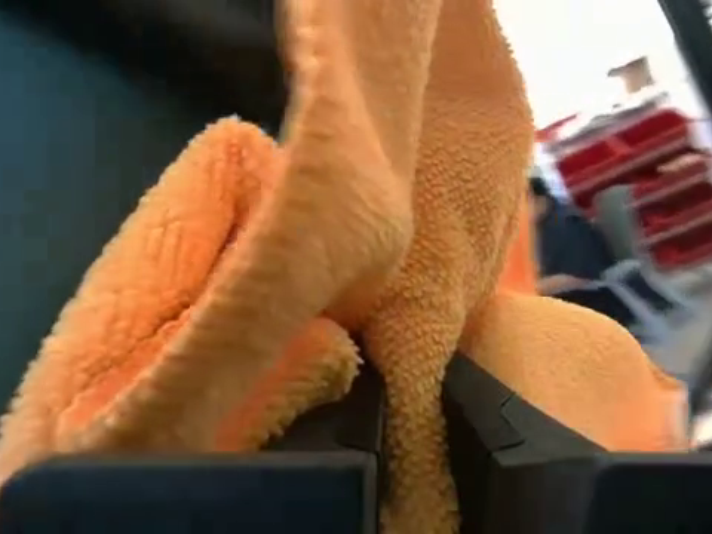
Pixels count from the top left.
estimated depth of pixel (447, 301):
9 cm.
estimated depth of pixel (460, 411):
7 cm.
pixel (343, 374) to pixel (401, 370) straight line:
1 cm.
pixel (432, 396) camera distance:
8 cm.
pixel (555, 426) distance to camera:
6 cm.
which nearer pixel (361, 473) or pixel (343, 374):
Pixel (361, 473).
camera-to-pixel (401, 370) distance:
8 cm.
